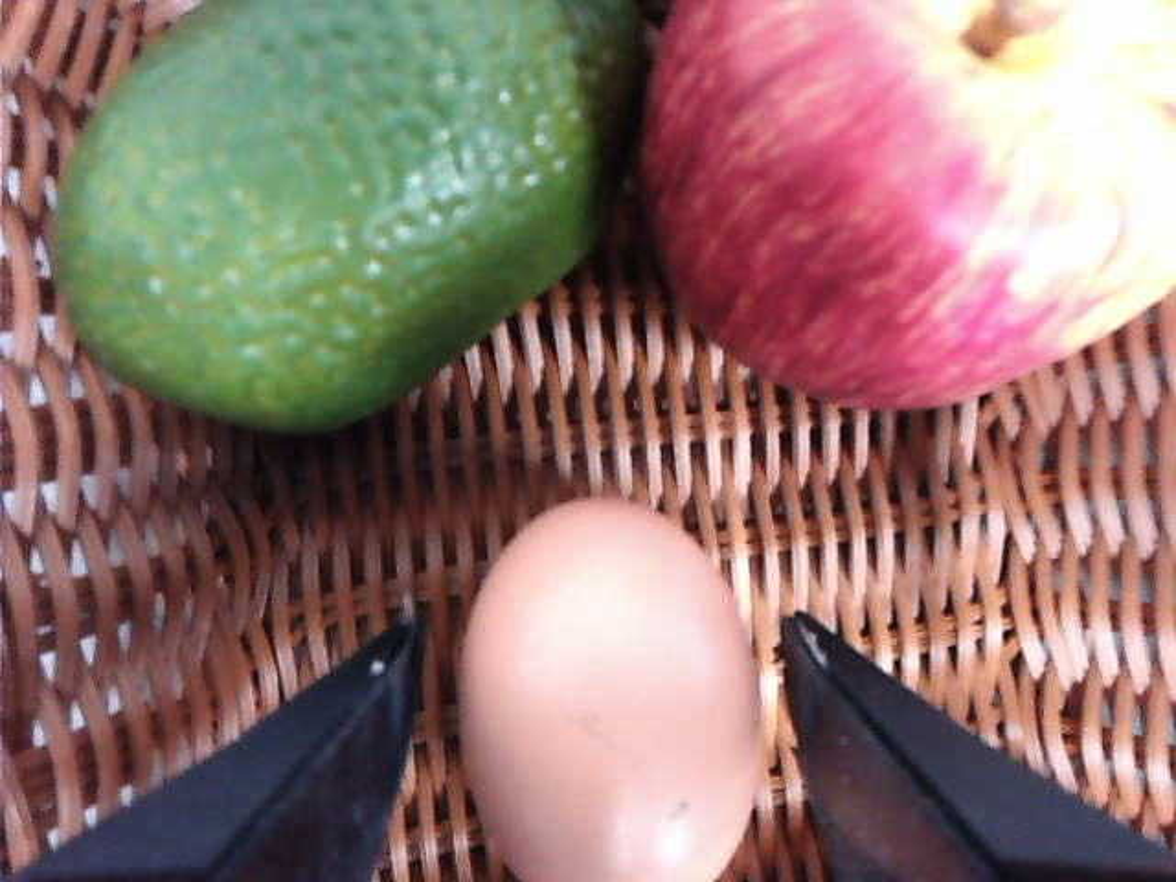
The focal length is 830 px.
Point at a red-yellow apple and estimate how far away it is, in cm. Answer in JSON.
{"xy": [919, 182], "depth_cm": 8.1}
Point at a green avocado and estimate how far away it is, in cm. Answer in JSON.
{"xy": [331, 193], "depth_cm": 9.1}
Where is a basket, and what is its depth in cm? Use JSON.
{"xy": [882, 498], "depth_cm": 15.0}
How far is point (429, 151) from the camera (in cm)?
9.3
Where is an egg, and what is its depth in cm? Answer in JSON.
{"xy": [610, 708], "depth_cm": 10.8}
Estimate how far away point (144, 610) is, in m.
0.118
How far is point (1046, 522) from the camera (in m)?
0.143
